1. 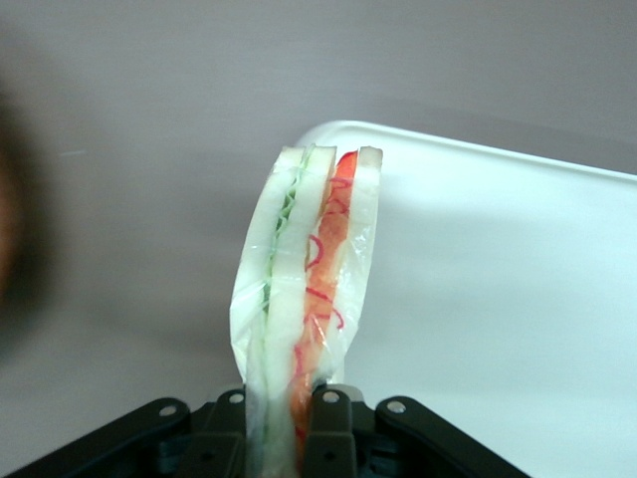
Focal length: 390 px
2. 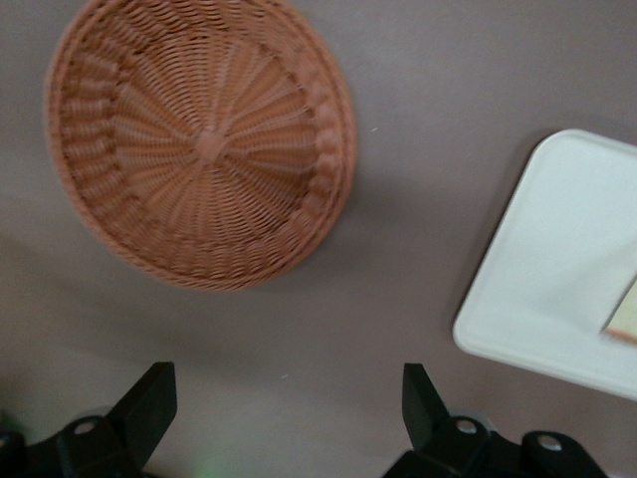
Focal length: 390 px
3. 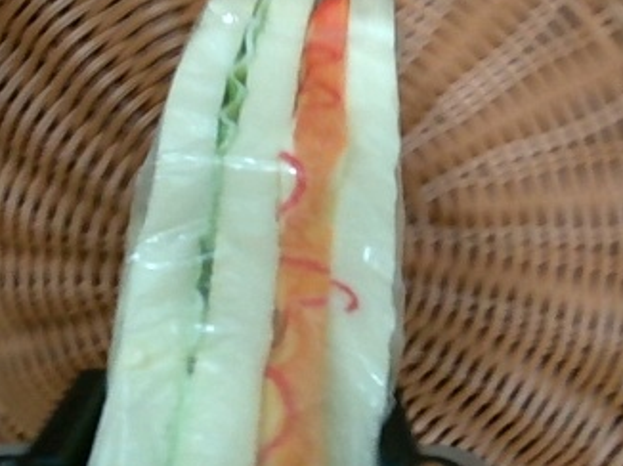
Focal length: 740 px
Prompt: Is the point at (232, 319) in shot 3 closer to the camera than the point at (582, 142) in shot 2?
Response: Yes.

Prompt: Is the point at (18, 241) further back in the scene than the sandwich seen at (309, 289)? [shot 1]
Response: Yes.

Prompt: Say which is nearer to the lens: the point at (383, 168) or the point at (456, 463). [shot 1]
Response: The point at (456, 463).

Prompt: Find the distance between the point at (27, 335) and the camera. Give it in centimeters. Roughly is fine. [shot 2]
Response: Roughly 50 centimeters.

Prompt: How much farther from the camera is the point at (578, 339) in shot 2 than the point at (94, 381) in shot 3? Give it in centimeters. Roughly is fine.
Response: 29 centimeters.

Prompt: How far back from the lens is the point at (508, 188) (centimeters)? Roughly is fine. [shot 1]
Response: Roughly 26 centimeters.

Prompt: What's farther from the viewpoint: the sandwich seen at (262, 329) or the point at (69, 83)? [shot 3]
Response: The point at (69, 83).

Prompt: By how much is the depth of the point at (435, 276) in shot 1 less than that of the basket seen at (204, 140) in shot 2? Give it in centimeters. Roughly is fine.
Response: 13 centimeters.

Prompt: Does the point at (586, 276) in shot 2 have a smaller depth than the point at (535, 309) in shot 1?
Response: No.

